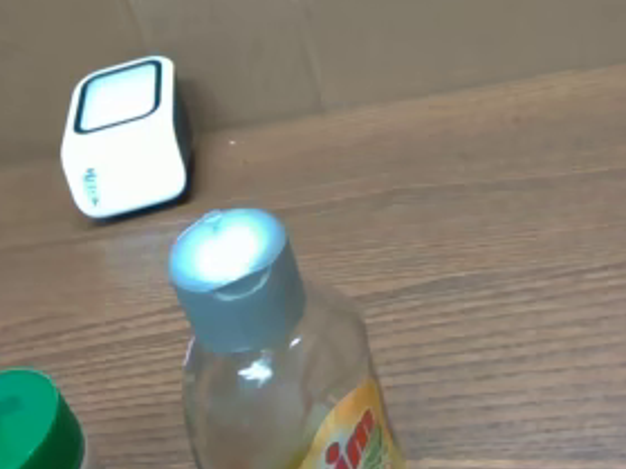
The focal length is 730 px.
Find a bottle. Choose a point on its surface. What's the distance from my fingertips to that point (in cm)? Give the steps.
Where the fingertips would meet: at (313, 410), depth ≈ 9.5 cm
Bottle: at (288, 422), depth ≈ 18.5 cm
Ahead = object depth - fingertip depth = 18.5 - 9.5 = 9.0 cm
Right of the fingertips ≈ -0.7 cm
Down from the fingertips ≈ 3.7 cm
Straight-line distance = √(ahead² + right² + down²) = √(9.0² + (-0.7)² + 3.7²) = 9.8 cm
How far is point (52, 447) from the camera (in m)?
0.238
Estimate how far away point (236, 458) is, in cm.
19.0
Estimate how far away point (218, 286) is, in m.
0.174
